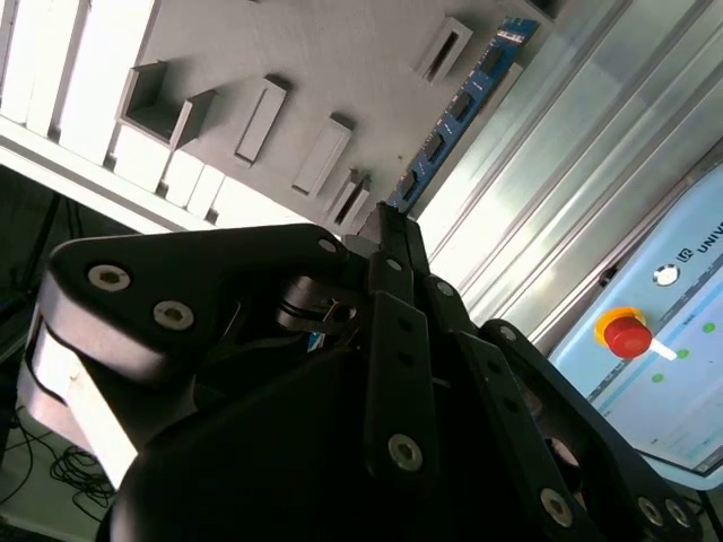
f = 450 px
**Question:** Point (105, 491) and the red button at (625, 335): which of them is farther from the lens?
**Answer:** Point (105, 491)

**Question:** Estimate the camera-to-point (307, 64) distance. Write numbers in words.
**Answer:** Two hundred seventy-five millimetres

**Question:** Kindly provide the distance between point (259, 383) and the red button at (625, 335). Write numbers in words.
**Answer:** Three hundred fifteen millimetres

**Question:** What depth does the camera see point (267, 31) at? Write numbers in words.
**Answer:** Two hundred sixty-seven millimetres

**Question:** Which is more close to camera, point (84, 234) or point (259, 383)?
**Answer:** Point (259, 383)

